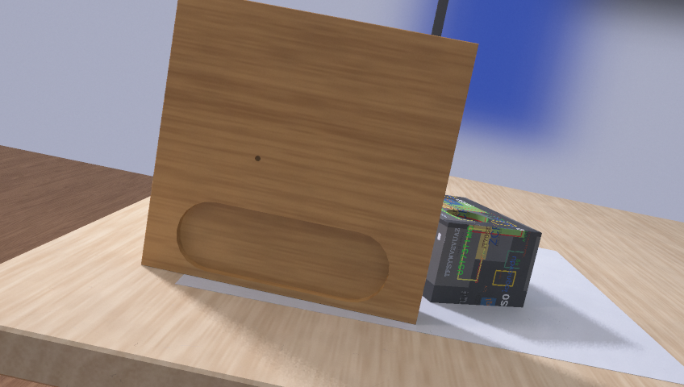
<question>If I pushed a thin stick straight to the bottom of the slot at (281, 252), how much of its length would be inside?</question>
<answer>0.008 meters</answer>
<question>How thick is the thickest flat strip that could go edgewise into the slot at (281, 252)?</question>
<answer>0.054 meters</answer>
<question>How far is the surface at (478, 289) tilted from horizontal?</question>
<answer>90°</answer>
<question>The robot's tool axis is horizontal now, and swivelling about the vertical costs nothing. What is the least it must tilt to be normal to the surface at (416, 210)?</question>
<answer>0°</answer>
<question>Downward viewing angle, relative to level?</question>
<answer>10°</answer>
